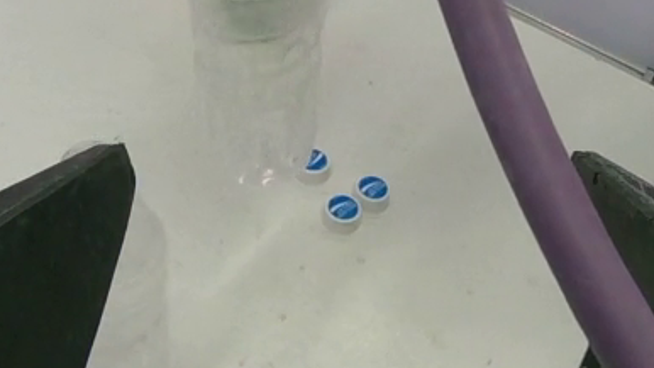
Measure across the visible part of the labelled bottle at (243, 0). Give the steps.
Physical size ≈ 6.1 cm
Opposite edges: (190, 0), (324, 0)
Size in pixels = 324 - 190 = 134 px
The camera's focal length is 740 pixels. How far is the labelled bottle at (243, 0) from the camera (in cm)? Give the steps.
Distance from the camera = focal length × physical size / size in pixels = 740 × 6.1 / 134 = 33.7 cm
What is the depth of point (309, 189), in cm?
60.8
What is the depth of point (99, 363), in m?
0.400
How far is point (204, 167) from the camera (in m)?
0.605
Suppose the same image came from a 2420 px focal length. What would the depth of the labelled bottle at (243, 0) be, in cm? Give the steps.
Distance from the camera = focal length × physical size / size in pixels = 2420 × 6.1 / 134 = 110.2 cm
